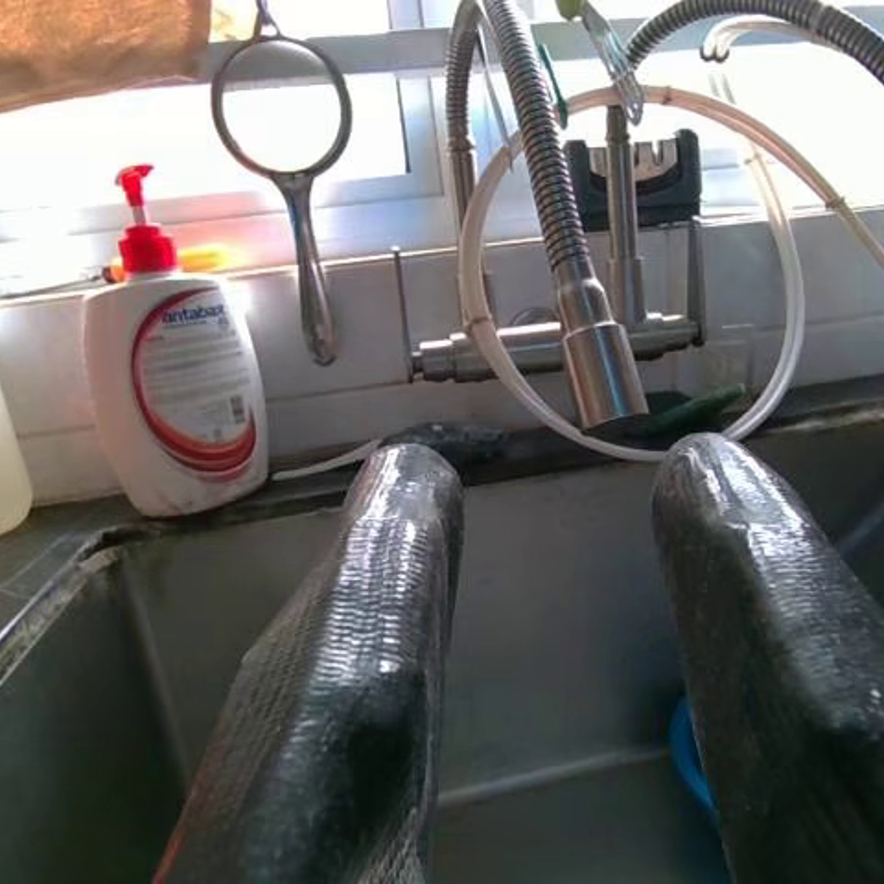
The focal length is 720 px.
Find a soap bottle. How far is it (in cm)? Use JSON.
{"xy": [175, 382], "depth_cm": 38.8}
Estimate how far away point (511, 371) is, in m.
0.407
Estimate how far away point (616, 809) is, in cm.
44.1
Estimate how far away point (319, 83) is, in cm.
42.8
